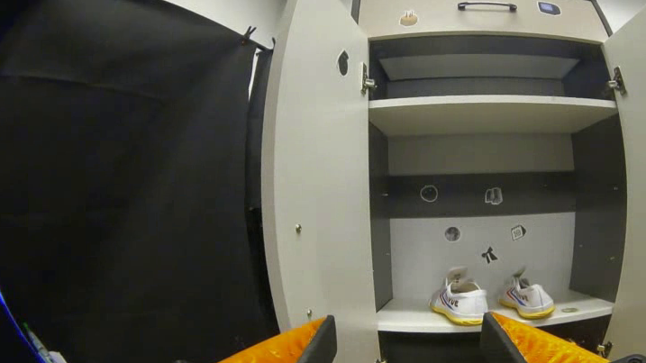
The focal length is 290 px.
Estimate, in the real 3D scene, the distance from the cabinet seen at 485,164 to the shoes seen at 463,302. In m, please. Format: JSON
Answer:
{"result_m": 0.40}
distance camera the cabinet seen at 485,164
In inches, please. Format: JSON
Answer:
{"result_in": 25}
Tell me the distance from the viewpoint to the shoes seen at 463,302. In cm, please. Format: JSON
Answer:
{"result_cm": 41}
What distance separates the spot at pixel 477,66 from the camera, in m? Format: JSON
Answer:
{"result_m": 0.55}
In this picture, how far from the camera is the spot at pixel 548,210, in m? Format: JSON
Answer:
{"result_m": 0.55}
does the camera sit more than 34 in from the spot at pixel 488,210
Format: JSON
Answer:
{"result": false}
